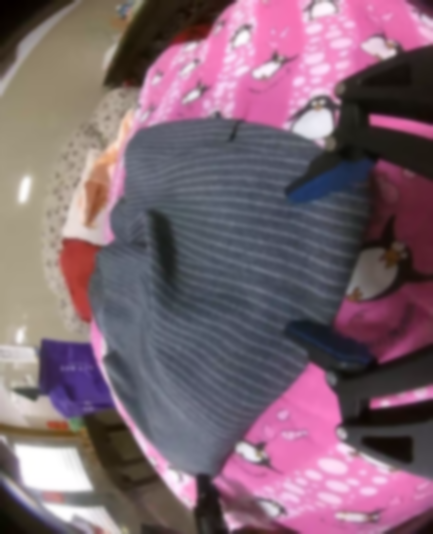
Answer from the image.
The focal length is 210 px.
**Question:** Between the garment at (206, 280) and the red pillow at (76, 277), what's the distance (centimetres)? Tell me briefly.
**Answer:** Roughly 89.9 cm.

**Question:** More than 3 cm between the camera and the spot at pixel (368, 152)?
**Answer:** Yes

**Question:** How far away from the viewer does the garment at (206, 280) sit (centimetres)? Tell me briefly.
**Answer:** It's about 14.3 cm away.

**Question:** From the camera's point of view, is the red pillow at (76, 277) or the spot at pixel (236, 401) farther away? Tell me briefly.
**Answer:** The red pillow at (76, 277) is the farther one.

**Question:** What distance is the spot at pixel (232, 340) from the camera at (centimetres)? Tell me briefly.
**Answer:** Roughly 11.9 cm from the viewpoint.

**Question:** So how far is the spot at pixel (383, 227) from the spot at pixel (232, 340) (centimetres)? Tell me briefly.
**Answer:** Roughly 11.1 cm.

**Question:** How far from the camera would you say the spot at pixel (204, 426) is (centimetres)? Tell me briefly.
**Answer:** Its depth is about 13.3 cm.

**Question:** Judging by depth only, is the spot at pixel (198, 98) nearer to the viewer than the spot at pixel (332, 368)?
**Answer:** No

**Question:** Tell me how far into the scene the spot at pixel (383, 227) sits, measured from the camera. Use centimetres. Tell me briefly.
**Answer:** Close to 8.4 cm.

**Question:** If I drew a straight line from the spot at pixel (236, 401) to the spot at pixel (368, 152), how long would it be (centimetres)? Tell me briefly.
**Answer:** Somewhere around 15.1 cm.

